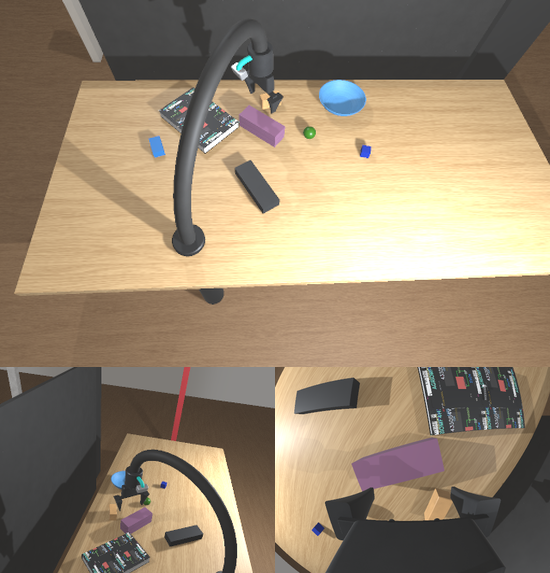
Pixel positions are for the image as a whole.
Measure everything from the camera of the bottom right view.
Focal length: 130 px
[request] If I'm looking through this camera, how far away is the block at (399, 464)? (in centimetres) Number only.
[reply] 20.8
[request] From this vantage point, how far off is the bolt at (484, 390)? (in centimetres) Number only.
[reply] 18.7
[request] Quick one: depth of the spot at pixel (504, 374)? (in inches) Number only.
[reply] 6.9
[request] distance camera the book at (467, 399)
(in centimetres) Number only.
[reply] 19.9
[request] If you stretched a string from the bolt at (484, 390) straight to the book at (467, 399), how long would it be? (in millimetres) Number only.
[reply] 44
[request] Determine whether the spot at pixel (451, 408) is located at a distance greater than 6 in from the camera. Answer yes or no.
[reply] yes
